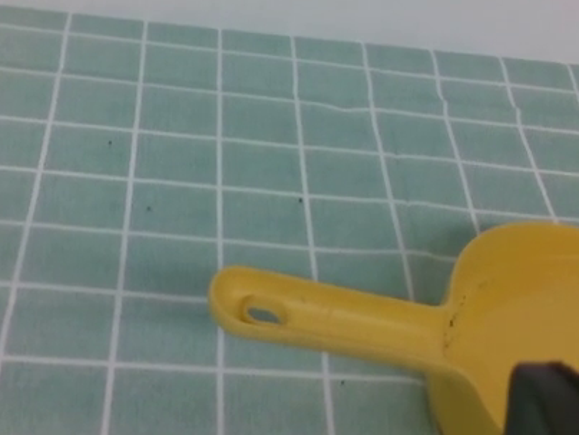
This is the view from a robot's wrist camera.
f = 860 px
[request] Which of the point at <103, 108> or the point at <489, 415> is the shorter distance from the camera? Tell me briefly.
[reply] The nearer one is the point at <489, 415>.
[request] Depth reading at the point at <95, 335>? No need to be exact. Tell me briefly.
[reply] Depth: 16 inches.
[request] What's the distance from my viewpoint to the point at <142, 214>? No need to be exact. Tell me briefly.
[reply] That's 19 inches.
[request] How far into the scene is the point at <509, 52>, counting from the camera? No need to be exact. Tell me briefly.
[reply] Maybe 26 inches.
